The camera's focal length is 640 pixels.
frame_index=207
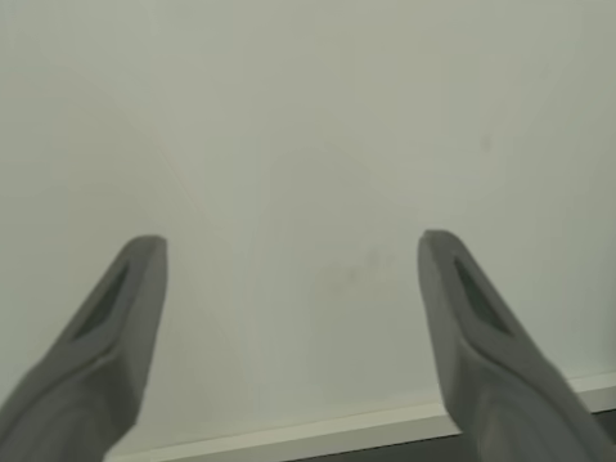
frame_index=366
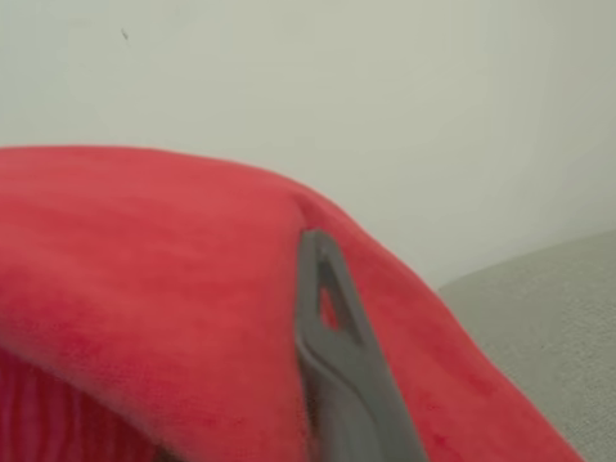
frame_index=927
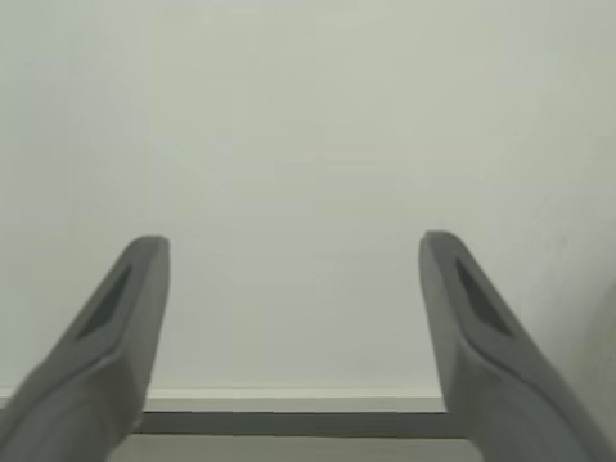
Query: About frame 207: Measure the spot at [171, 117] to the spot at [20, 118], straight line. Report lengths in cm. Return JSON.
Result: {"value_cm": 9.3}
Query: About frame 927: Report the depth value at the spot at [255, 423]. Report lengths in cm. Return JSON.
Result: {"value_cm": 74.6}
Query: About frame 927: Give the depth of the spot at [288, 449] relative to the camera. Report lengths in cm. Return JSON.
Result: {"value_cm": 72.9}
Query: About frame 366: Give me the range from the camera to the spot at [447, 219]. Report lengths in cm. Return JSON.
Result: {"value_cm": 64.3}
